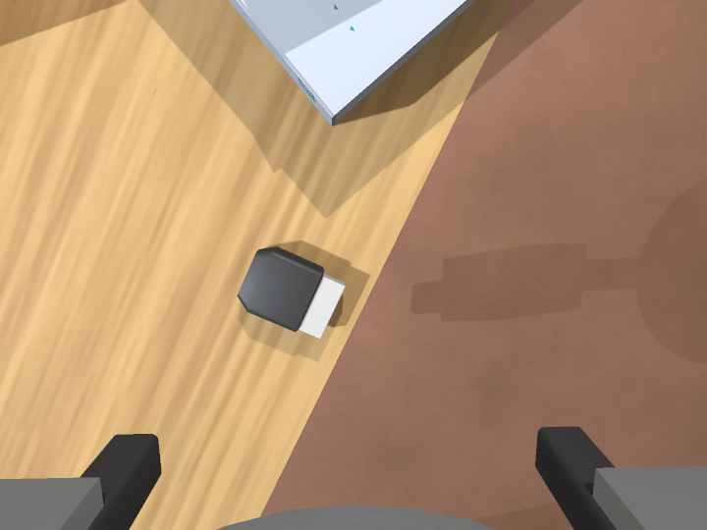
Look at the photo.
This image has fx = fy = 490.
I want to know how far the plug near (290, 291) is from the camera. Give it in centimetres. It's about 18.8 cm away.
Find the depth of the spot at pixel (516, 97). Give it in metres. It's about 0.191 m away.
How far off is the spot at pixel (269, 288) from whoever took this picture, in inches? Estimated at 7.4 in.
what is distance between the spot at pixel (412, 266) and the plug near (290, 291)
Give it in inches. approx 2.0 in
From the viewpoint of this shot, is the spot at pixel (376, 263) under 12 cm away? No
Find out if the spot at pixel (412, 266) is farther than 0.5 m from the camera No
